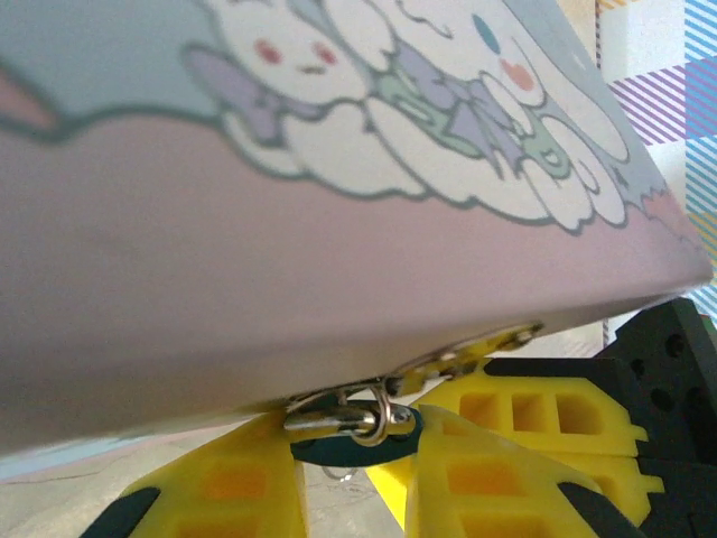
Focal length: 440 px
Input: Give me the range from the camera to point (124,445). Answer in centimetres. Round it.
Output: Around 14 cm.
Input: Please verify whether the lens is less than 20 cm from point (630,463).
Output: Yes.
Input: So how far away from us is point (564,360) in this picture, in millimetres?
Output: Around 119 mm.
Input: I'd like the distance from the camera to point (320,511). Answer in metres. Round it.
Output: Around 0.20 m.
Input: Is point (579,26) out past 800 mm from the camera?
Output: No.
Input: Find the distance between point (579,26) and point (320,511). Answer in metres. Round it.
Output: Around 0.52 m.
